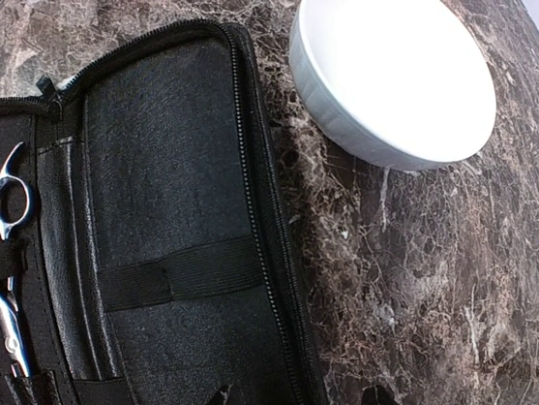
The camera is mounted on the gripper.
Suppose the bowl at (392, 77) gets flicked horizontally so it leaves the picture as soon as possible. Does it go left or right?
Right.
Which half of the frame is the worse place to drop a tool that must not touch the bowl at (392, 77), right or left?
Right.
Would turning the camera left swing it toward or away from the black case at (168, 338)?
Toward.
